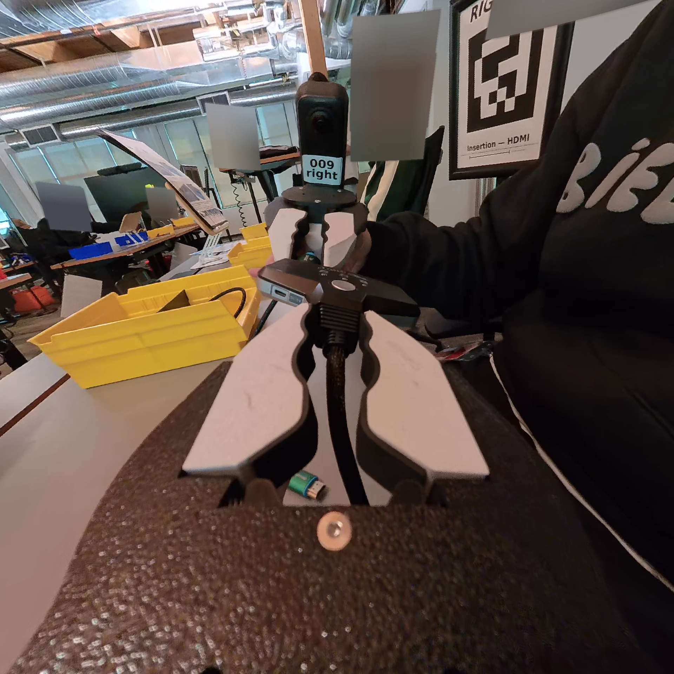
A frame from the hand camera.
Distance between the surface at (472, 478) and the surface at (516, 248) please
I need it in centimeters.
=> 36.3
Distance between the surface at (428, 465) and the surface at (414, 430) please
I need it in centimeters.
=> 0.9
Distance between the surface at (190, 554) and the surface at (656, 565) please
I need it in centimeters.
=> 29.8
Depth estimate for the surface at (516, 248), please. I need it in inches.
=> 13.4
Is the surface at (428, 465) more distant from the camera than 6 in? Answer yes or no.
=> no
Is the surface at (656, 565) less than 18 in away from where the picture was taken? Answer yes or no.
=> yes
